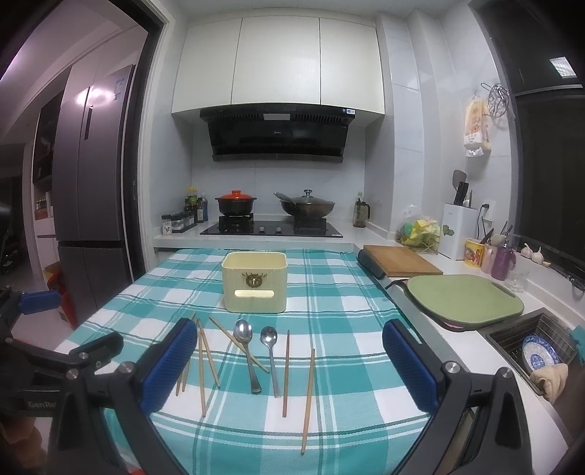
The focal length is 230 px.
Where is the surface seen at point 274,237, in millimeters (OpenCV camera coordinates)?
(-72, -76, 1093)

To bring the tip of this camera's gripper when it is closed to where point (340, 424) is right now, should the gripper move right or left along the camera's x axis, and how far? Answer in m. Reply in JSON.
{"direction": "right", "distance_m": 0.074}

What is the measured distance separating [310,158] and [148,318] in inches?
53.82

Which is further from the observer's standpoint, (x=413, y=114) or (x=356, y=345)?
(x=413, y=114)

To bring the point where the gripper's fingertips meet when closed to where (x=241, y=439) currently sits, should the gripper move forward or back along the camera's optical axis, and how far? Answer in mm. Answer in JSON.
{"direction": "forward", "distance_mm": 89}

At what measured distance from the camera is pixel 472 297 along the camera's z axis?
450 mm

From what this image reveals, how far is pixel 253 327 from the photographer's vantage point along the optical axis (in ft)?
1.613

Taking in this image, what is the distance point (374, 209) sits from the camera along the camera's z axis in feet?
4.304

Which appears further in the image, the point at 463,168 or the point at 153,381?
the point at 463,168

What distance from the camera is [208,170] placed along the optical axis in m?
1.463

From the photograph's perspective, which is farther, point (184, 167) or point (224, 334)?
point (184, 167)

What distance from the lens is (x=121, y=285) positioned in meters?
1.029

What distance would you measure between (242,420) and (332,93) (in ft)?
4.511

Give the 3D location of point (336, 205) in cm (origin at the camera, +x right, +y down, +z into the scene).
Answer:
(33.7, -33.5, 154.4)

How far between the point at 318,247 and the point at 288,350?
66.9cm

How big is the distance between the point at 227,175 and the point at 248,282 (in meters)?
1.188

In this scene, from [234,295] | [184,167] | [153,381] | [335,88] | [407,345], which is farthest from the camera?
[184,167]

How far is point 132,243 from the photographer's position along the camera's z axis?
3.114 ft

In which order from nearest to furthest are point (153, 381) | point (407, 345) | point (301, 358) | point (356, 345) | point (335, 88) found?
point (153, 381) < point (407, 345) < point (301, 358) < point (356, 345) < point (335, 88)

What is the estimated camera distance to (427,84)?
77.0cm

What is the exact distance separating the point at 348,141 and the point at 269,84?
2.293 ft

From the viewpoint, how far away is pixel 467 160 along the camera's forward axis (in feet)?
2.556

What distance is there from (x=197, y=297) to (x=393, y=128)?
1177 millimetres

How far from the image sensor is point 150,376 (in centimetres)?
6.4

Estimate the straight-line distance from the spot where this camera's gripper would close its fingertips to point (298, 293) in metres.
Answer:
0.532

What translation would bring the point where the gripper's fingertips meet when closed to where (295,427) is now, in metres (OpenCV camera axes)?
(0.009, 0.209, 0.116)

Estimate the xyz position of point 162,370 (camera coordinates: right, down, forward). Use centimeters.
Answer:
(-5.3, 4.9, 7.4)
